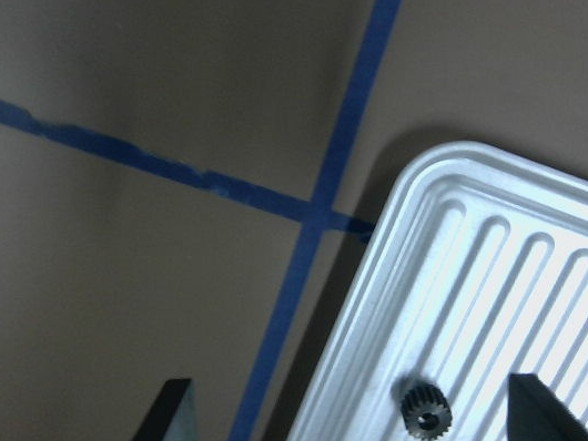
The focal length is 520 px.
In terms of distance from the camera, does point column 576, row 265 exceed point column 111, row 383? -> no
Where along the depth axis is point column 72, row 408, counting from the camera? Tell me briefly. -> It's about 10.2 in away.
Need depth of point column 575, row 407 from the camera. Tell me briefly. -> Its depth is about 9.2 in.
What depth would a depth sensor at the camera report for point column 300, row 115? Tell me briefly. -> Roughly 8.4 in.
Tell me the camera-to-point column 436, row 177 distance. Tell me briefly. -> Roughly 8.2 in from the viewpoint.
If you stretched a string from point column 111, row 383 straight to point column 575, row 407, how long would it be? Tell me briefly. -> Just about 8.5 in.
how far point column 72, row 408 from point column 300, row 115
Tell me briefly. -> They're about 7.1 in apart.
